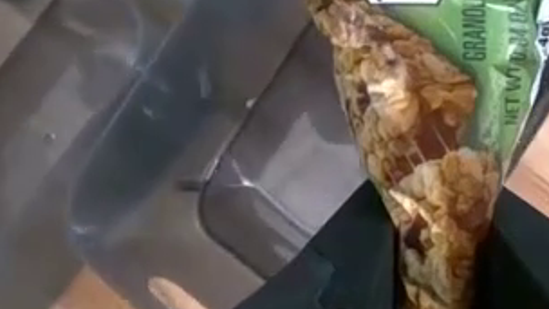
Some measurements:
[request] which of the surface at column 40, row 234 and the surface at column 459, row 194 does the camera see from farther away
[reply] the surface at column 40, row 234
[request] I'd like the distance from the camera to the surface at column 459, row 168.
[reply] 3.1 inches
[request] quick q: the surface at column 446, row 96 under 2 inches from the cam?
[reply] no
